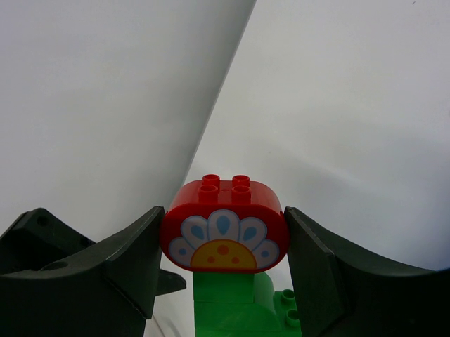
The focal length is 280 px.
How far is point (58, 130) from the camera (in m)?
0.466
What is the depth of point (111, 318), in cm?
7.5
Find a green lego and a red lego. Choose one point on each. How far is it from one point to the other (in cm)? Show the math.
Green lego: at (235, 305), depth ~ 14.4 cm
Red lego: at (223, 226), depth ~ 12.6 cm
Offset across the image ~ 4.5 cm
Depth offset = 14.4 - 12.6 = 1.8 cm
Distance = sqrt(offset across the image**2 + depth offset**2) = sqrt(4.5**2 + 1.8**2) = 4.8 cm
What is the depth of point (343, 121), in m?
0.331
